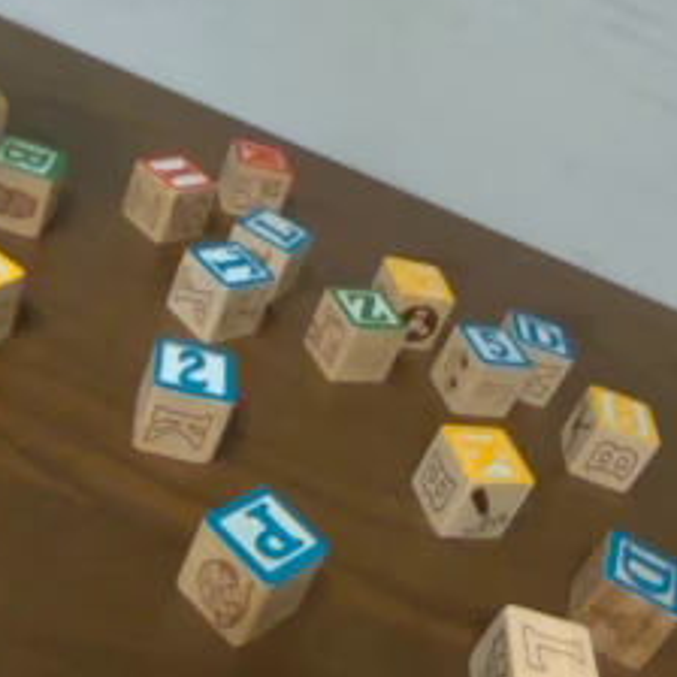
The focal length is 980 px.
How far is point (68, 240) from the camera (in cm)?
44.2
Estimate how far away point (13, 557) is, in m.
0.294
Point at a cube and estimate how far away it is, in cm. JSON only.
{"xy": [258, 554], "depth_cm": 28.9}
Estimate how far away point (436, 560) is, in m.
0.362
